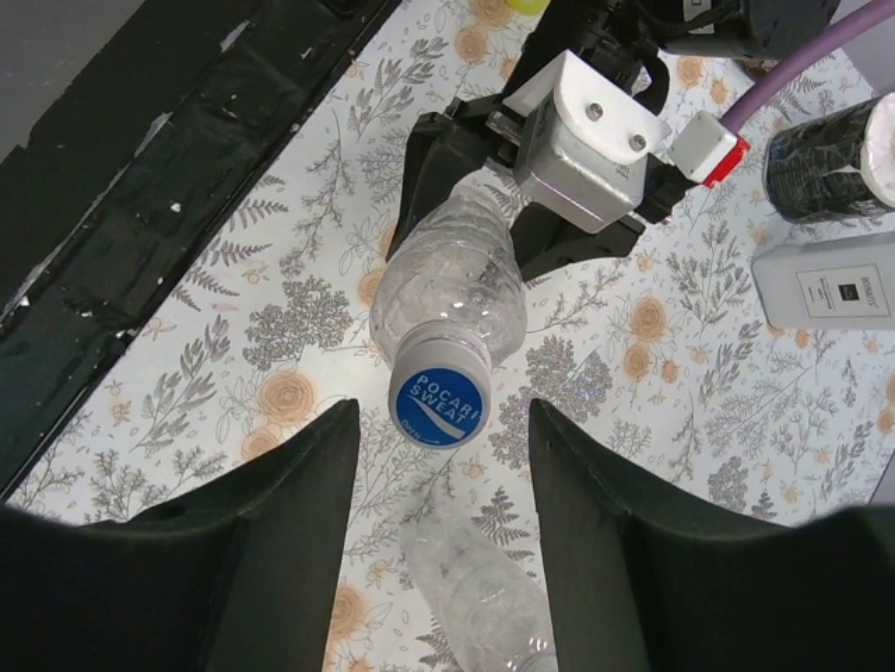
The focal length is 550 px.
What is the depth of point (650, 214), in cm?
20.3
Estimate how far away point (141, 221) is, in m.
0.377
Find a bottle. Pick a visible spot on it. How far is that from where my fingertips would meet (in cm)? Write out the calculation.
Where the fingertips would meet: pixel (442, 413), depth ≈ 14.9 cm
Bottle: pixel (449, 304), depth ≈ 18.4 cm
Forward = object depth - fingertip depth = 18.4 - 14.9 = 3.5 cm
Right of the fingertips ≈ 0.2 cm
Down from the fingertips ≈ -3.2 cm
Straight-line distance = sqrt(forward^2 + right^2 + down^2) = sqrt(3.5^2 + 0.2^2 + (-3.2)^2) = 4.7 cm
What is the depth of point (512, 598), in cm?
31.3
